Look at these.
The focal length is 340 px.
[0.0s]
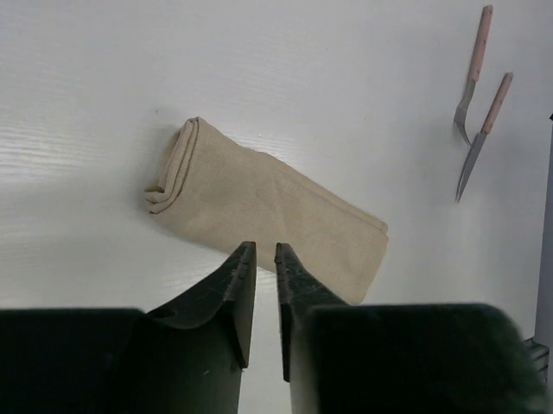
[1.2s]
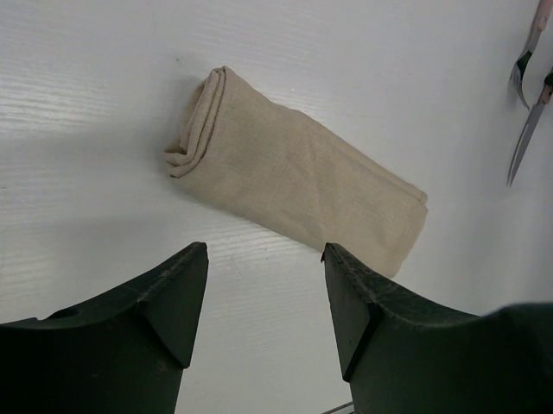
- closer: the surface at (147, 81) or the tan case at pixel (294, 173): the surface at (147, 81)
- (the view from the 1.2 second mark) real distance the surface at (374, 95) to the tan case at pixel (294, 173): 11.9cm
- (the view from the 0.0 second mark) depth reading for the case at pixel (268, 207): 30.0cm
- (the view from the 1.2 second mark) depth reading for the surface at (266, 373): 31.4cm
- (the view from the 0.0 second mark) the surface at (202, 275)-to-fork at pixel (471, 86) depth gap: 17.7cm
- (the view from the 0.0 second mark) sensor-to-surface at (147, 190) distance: 25.6cm
